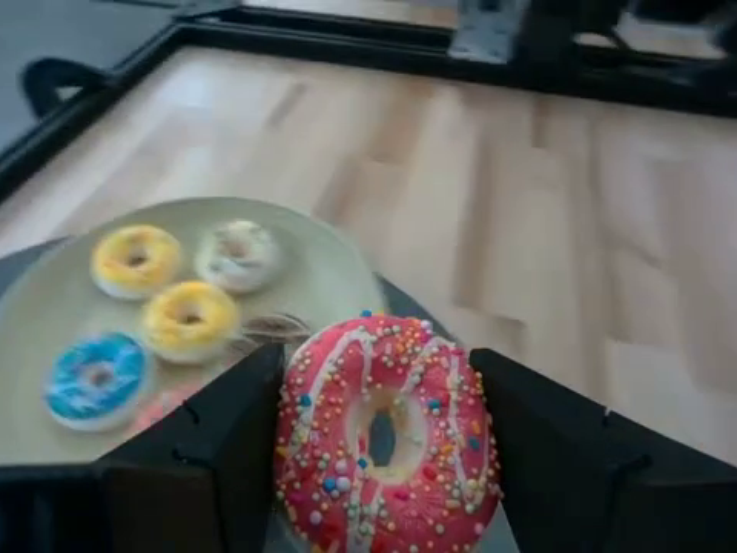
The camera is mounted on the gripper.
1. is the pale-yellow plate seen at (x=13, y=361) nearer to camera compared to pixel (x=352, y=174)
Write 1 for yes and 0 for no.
1
